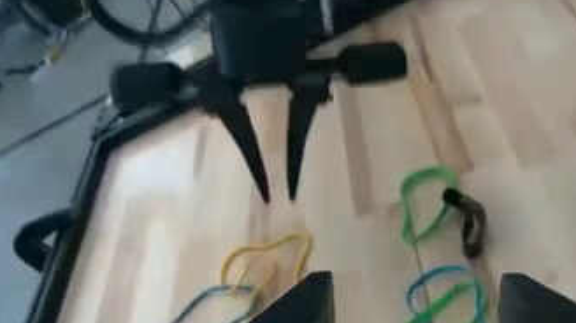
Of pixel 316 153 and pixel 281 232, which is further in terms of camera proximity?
pixel 316 153

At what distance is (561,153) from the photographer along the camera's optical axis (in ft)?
1.239

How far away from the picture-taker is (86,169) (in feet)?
2.368

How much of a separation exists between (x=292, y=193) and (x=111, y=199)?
340 millimetres

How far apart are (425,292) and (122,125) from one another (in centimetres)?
50.4

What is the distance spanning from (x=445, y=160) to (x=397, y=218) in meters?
0.061

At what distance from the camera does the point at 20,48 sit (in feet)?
15.503

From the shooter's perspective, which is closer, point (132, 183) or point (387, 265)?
point (387, 265)

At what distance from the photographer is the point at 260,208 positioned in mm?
518

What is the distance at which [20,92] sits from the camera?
13.858 feet

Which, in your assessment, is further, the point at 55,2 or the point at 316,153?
the point at 55,2

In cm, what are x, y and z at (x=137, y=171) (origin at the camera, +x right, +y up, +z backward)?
(-17.0, -1.3, -68.8)

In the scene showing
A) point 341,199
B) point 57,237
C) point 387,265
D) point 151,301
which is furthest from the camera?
point 57,237

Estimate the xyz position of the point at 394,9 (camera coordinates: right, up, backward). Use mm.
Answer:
(119, 168, -632)

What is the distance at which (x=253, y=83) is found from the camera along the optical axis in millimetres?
341

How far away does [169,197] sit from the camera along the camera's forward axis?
2.008ft

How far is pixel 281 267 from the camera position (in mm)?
453

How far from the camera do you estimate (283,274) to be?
44.5 cm

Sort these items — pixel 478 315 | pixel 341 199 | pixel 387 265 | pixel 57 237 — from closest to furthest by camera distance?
pixel 478 315
pixel 387 265
pixel 341 199
pixel 57 237

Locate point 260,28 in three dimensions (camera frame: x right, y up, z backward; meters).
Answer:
(-0.013, 0.072, -0.319)

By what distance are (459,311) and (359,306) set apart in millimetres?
74

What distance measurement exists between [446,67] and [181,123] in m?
0.337

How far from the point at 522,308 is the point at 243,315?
37.2 centimetres
